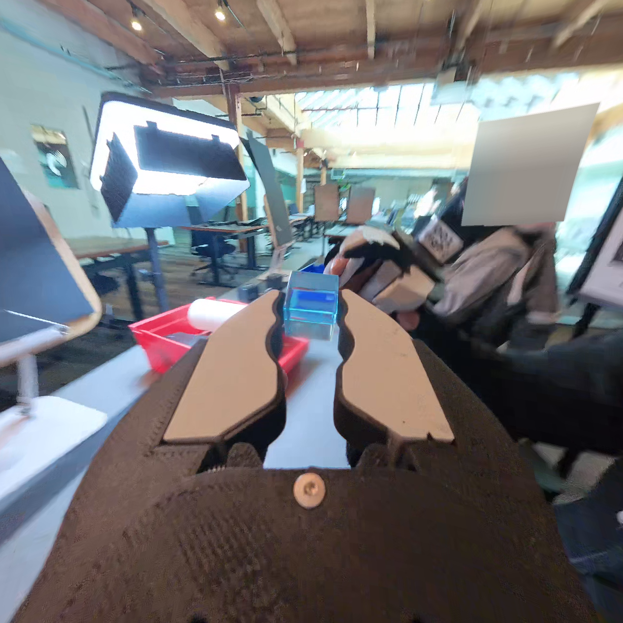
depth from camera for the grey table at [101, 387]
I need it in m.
Its depth is about 0.497 m.
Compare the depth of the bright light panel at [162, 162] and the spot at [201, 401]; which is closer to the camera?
That's the spot at [201, 401].
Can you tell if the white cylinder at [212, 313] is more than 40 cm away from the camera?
yep
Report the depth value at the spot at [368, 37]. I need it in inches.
It's 138.7 in away.
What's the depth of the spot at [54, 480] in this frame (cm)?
Close to 33.1 cm.
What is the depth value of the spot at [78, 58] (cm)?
I'd estimate 376.3 cm.
